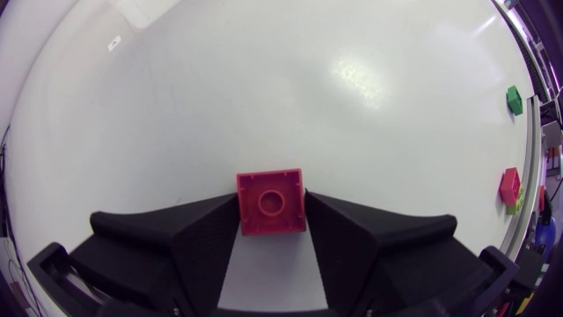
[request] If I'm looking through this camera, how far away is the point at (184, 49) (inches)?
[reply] 5.3
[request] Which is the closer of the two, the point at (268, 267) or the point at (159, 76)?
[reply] point at (268, 267)
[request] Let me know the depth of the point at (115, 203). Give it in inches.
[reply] 4.5
